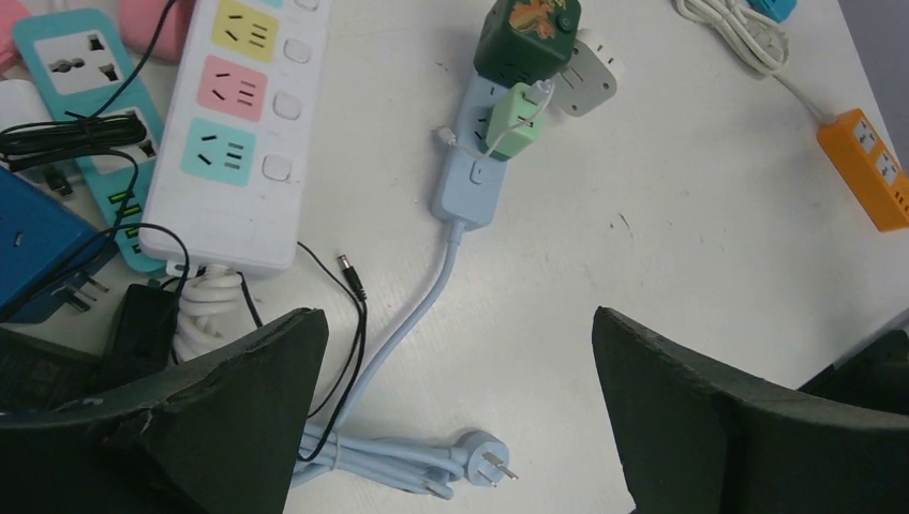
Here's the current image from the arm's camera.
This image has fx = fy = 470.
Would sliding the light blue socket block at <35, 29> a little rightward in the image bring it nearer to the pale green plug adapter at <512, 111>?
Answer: yes
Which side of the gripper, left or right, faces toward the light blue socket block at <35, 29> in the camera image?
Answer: left
